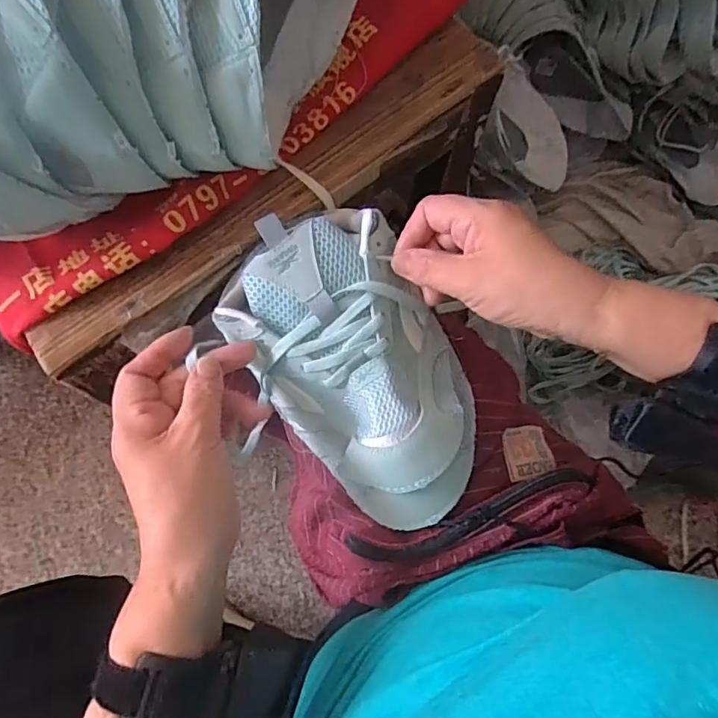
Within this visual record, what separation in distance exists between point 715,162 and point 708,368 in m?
0.758

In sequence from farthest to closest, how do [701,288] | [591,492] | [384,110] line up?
[701,288] > [384,110] > [591,492]

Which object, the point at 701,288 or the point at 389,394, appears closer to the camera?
the point at 389,394

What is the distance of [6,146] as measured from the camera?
11.32 inches

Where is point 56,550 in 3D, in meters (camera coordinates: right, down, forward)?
(-0.442, 0.280, 0.777)

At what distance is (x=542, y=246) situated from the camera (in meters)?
0.306

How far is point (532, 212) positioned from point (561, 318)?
587mm

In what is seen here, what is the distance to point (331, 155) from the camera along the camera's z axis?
0.416m

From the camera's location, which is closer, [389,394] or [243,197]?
[389,394]

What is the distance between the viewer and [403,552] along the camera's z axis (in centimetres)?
35.7

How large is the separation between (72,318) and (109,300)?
2.8cm

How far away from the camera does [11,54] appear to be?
10.49 inches

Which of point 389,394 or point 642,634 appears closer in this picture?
point 642,634

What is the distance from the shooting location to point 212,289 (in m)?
0.400

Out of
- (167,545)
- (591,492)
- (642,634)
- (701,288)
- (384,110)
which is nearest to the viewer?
(642,634)

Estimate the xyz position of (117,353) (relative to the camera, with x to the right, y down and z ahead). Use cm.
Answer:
(-18.1, -0.4, 39.7)

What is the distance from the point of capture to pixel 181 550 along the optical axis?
28.2cm

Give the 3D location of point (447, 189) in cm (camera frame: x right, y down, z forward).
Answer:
(9.3, -17.8, 56.3)

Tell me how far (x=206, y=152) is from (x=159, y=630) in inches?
10.58

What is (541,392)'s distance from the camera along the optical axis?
80.1 centimetres

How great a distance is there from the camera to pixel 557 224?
85.0 centimetres

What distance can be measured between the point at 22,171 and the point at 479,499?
1.126 ft

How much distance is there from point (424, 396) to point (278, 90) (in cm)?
26.3
